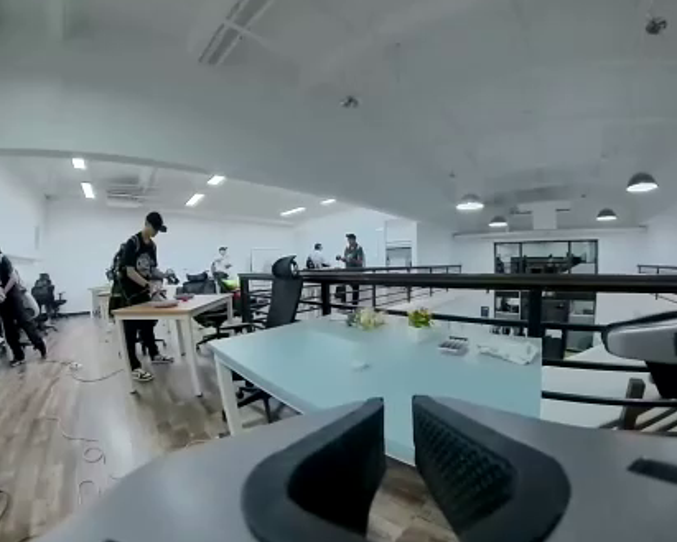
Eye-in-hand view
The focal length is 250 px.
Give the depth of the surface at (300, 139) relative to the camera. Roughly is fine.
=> Roughly 10 ft.
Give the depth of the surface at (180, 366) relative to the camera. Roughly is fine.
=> Roughly 9 ft.
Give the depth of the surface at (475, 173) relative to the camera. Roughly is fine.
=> Roughly 15 ft.
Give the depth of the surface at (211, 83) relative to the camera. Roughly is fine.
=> Roughly 8 ft.
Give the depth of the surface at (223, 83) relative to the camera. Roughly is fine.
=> Roughly 8 ft.
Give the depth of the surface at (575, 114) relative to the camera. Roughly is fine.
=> Roughly 7 ft.
